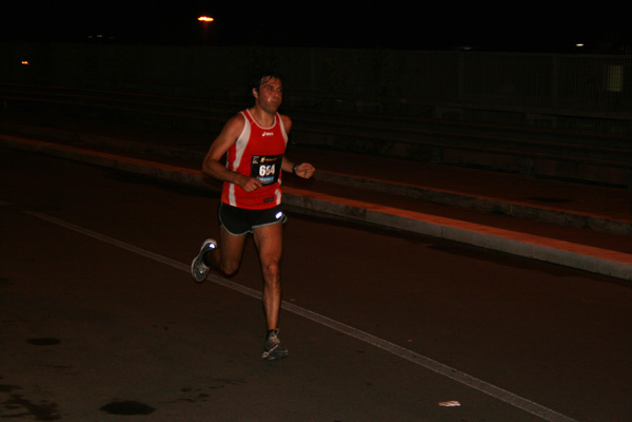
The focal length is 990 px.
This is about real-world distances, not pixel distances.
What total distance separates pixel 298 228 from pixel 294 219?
28.1 inches

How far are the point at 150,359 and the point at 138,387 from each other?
607mm

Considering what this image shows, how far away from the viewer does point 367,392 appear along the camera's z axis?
561cm

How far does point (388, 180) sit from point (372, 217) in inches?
114

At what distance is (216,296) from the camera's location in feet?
26.6

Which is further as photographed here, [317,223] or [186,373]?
[317,223]

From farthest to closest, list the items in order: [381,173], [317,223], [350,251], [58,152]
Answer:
[58,152], [381,173], [317,223], [350,251]

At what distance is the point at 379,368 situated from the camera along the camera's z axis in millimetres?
6102

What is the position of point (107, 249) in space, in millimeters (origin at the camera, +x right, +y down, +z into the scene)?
(-2122, 392, 10078)

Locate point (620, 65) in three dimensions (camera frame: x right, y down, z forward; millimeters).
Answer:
(5347, -2540, 17328)

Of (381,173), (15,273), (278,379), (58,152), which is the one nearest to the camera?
(278,379)

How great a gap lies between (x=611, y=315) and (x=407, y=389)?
2.71 meters

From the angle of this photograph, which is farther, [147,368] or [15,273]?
[15,273]

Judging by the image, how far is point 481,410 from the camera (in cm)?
534

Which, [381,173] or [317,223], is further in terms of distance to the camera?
[381,173]

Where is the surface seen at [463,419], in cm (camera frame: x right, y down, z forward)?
(78, 109, 519)

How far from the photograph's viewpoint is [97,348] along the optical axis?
6.41 metres

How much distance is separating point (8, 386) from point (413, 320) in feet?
10.2

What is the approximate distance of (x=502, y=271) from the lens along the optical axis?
9.48 meters

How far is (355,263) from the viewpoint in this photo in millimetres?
9758

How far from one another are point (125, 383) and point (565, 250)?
5504mm

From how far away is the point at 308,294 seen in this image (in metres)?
8.25

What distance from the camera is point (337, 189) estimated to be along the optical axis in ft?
49.2
